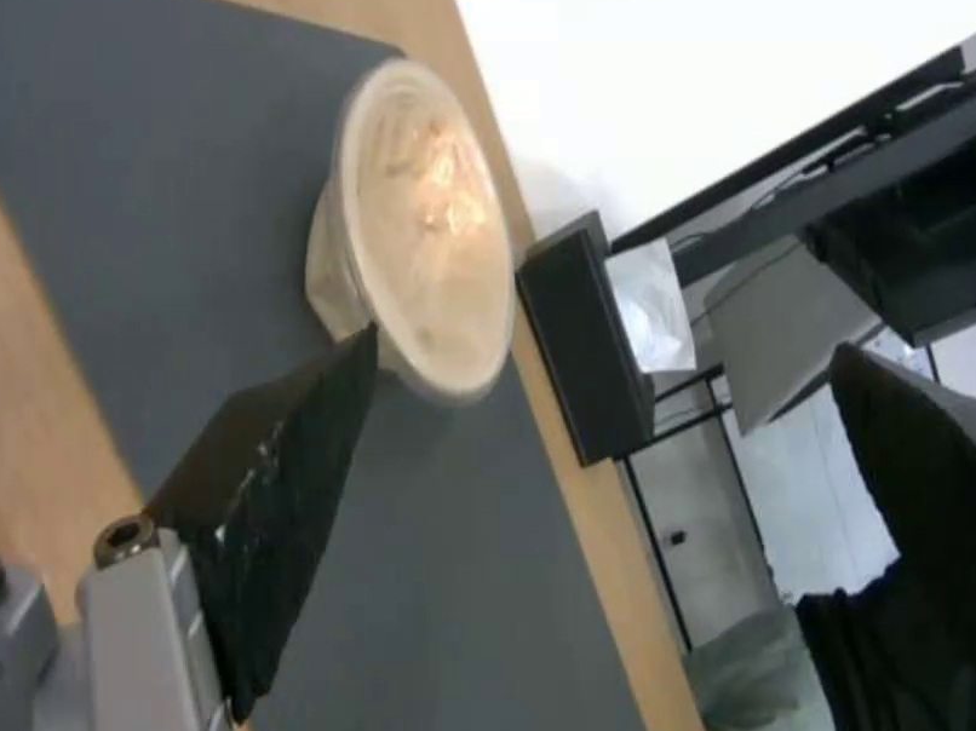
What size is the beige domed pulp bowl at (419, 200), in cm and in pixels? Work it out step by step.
True size ~ 17.8 cm
Endpoints: (400, 377), (433, 74)
Size in pixels = sqrt((433 - 400)**2 + (377 - 74)**2) = 305 px
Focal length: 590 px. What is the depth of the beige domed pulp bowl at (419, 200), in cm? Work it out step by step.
Distance from the camera = focal length * true size / size in pixels = 590 * 17.8 / 305 = 34.4 cm
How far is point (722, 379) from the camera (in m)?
2.71
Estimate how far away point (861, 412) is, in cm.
11.4
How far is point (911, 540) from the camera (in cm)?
10.2
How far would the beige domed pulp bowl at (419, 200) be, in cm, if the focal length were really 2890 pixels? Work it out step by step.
Distance from the camera = focal length * true size / size in pixels = 2890 * 17.8 / 305 = 168.7 cm
